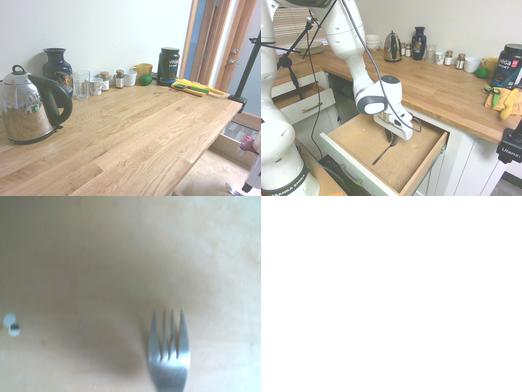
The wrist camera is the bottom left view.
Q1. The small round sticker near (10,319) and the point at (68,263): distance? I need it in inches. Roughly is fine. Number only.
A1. 2

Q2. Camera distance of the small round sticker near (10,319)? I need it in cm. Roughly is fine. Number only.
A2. 19

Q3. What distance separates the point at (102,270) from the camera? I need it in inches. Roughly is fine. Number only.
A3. 7

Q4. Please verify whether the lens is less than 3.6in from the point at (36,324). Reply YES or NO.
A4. NO

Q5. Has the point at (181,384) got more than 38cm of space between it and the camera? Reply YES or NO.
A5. NO

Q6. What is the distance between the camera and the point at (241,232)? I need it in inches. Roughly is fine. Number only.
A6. 7

